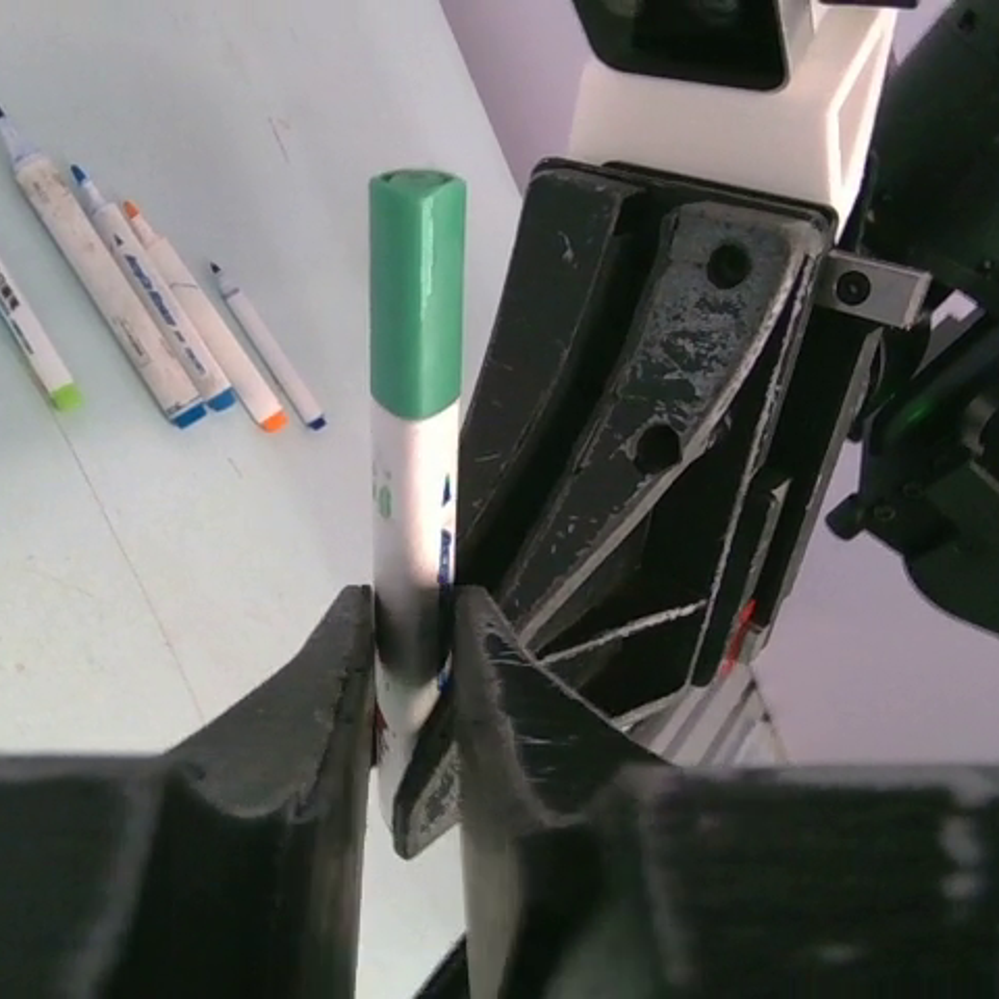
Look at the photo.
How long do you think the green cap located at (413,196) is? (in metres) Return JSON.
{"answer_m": 0.031}
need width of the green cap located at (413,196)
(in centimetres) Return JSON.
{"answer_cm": 1.2}
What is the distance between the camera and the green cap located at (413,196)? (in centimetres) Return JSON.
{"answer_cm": 10.7}
